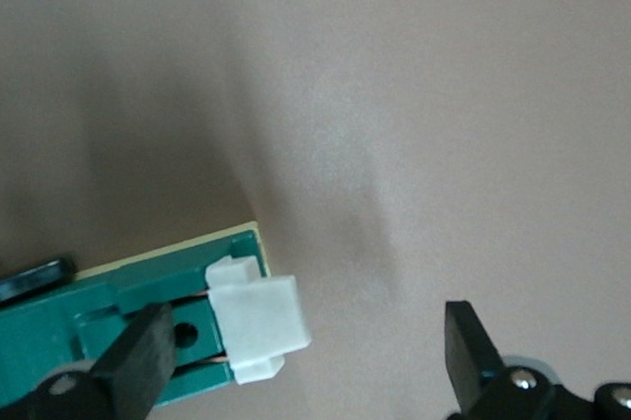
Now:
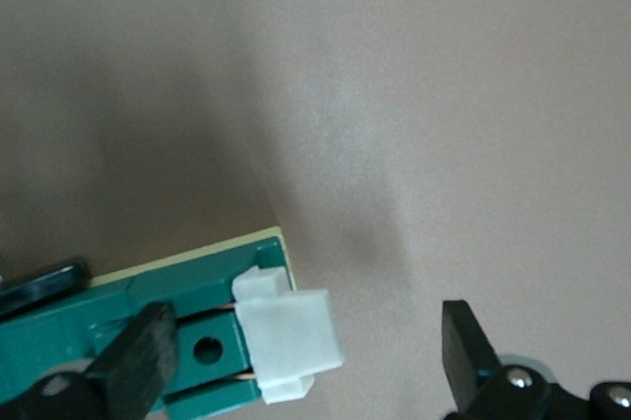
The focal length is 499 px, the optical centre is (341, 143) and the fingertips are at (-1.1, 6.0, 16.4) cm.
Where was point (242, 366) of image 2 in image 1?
[216, 350]
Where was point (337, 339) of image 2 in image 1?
[304, 322]
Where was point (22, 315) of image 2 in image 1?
[10, 306]
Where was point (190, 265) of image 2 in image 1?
[170, 257]
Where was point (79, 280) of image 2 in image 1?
[65, 273]
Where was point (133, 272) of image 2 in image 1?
[116, 266]
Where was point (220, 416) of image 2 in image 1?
[196, 398]
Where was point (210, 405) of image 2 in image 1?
[186, 386]
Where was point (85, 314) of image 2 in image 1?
[70, 304]
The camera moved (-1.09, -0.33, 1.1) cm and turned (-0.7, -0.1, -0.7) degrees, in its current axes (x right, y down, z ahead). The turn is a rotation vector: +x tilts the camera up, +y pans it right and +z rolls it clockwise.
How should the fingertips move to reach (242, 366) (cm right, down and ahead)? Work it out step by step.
Same point in image 1: (216, 350)
Lens distortion: small
Corrected for the turn = (216, 350) rotated by (0.7, 0.1, 0.7) degrees = (215, 341)
Parallax in x = 215 - 242 = -27 px
Pixels from centre = 215 - 341 = -126 px
Depth = (focal length * move right - pixels from centre * move ahead) / parallax = (499 * (-1.09) - (-126) * 1.1) / (-27) = (-543.91 - (-138.6)) / (-27) = -405.31 / (-27) = 15.0 cm
Right of the camera = (x - centre x) * depth / focal length = (242 - 341) * 15.0 / 499 = -3.0 cm
Down from the camera = (y - centre y) * depth / focal length = (366 - 143) * 15.0 / 499 = 6.7 cm
Offset = (right, down, depth) - fingertips = (-3.0, 6.7, 15.0) - (-1.1, 6.0, 16.4) = (-1.9, 0.7, -1.4) cm
Between the fingers? yes
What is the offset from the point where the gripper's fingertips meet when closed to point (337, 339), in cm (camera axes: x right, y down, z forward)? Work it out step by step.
Same point in image 1: (304, 322)
Lens distortion: small
Corrected for the turn = (304, 322) rotated by (0.7, 0.1, 0.7) degrees = (303, 315)
Parallax in x = 303 - 337 = -34 px
Pixels from centre = 303 - 341 = -38 px
Depth = (focal length * move right - pixels from centre * move ahead) / parallax = (499 * (-1.09) - (-38) * 1.1) / (-34) = (-543.91 - (-41.8)) / (-34) = -502.11 / (-34) = 14.8 cm
Right of the camera = (x - centre x) * depth / focal length = (337 - 341) * 14.8 / 499 = -0.1 cm
Down from the camera = (y - centre y) * depth / focal length = (339 - 143) * 14.8 / 499 = 5.8 cm
Offset = (right, down, depth) - fingertips = (-0.1, 5.8, 14.8) - (-1.1, 6.0, 16.4) = (1.0, -0.2, -1.6) cm
Between the fingers? yes
